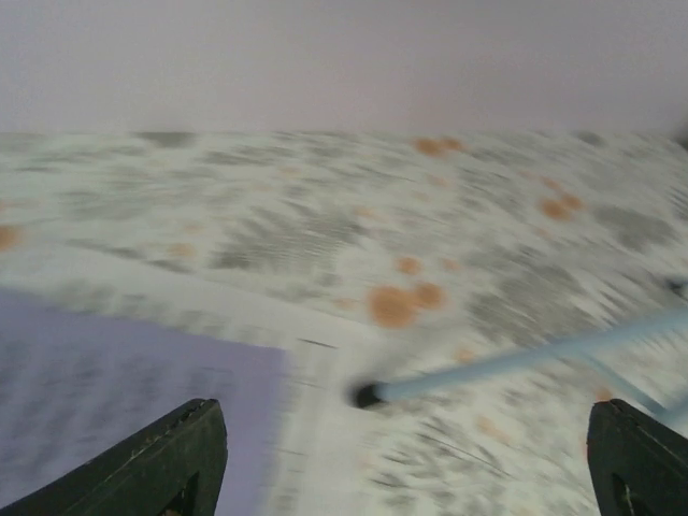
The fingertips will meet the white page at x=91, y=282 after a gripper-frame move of 25.2 centimetres to the left, 10.3 centimetres down and 25.2 centimetres forward.
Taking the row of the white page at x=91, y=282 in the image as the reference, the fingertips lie below it.
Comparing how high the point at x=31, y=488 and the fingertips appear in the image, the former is lower.
